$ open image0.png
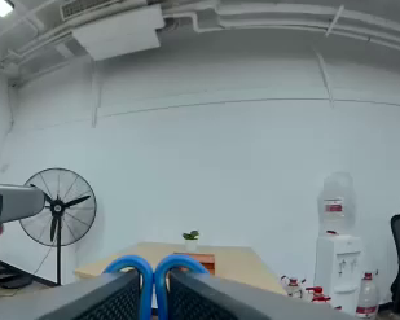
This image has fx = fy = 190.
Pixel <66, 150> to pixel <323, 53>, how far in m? 3.14m
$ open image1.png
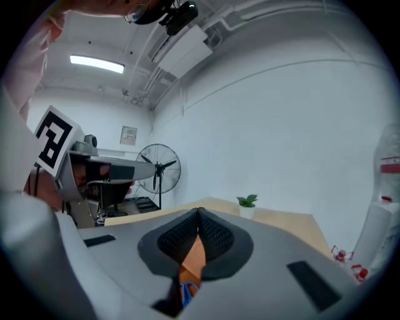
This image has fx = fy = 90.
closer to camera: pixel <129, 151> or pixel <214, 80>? pixel <214, 80>
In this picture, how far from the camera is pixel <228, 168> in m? 0.92m
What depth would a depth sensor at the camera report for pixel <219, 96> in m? 1.05m
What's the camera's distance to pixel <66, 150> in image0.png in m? 1.93m
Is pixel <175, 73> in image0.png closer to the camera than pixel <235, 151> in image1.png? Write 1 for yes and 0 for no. 0
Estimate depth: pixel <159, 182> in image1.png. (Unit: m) 1.37m
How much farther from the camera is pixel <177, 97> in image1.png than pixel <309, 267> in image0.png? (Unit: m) 0.26m
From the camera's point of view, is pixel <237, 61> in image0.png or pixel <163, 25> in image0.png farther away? pixel <237, 61> in image0.png
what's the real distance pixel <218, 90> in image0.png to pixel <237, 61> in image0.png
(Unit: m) 0.42m
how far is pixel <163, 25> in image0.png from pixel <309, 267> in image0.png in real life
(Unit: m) 2.57m
